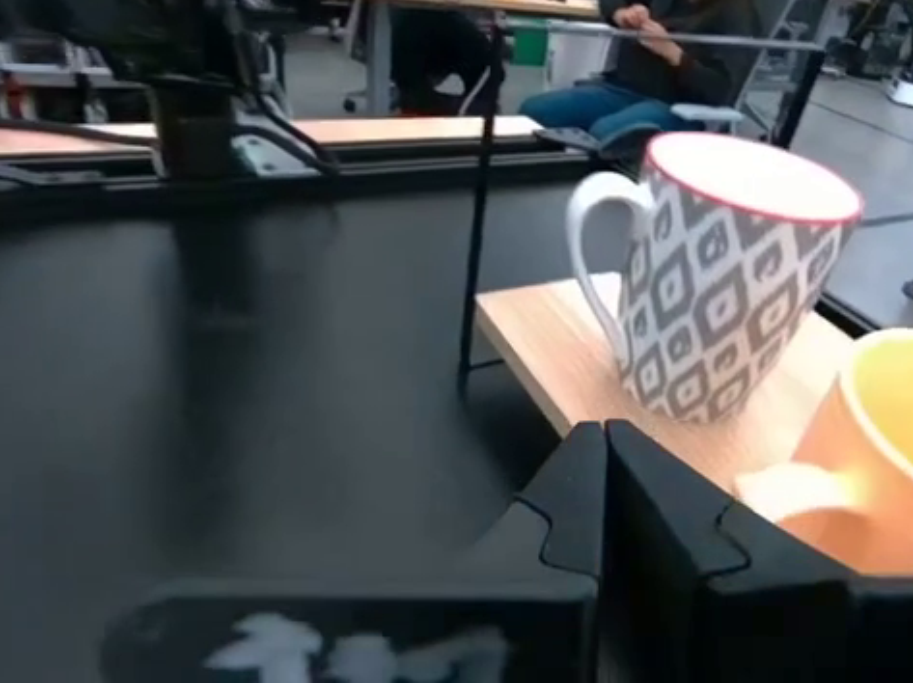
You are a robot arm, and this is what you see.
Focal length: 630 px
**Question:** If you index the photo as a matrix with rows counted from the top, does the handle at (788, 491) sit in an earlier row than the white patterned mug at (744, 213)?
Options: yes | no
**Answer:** no

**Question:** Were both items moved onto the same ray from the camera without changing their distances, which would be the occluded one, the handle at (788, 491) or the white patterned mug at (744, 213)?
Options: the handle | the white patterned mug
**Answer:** the white patterned mug

